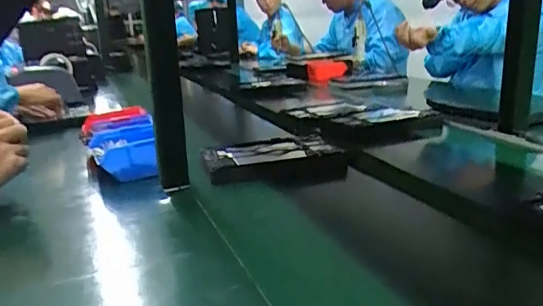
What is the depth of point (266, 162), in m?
0.922
